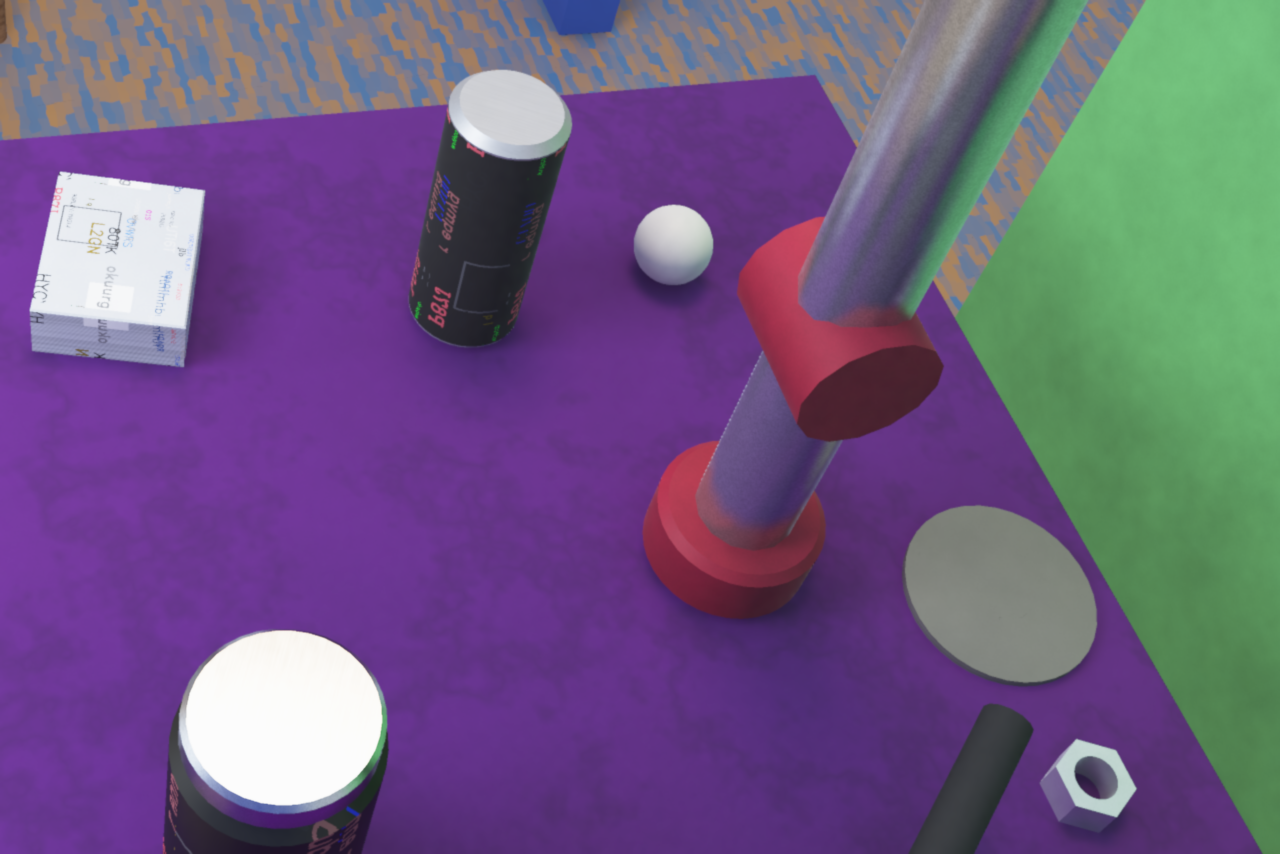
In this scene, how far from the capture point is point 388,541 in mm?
735

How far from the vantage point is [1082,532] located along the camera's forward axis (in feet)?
3.96

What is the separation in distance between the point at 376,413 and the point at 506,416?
0.06 meters

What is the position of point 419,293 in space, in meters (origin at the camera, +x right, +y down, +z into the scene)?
(-0.103, -0.062, 0.792)

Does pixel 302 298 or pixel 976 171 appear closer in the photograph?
pixel 976 171

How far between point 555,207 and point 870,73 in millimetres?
1299

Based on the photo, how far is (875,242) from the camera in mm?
585

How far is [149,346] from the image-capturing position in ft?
2.46

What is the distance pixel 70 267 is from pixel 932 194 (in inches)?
15.38

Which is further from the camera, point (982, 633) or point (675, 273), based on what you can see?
point (675, 273)

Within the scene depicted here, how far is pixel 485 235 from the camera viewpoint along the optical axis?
0.74m

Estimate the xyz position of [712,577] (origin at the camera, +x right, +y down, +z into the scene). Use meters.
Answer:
(0.031, 0.064, 0.727)

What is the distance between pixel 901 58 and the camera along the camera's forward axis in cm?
54.6

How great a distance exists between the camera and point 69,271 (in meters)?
0.74

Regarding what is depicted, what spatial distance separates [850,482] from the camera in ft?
2.68

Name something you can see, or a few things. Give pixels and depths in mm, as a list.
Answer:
- coaster (999,596): 792 mm
- nut (1103,777): 742 mm

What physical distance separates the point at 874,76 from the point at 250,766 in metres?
1.72

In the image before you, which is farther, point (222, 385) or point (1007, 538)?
point (1007, 538)
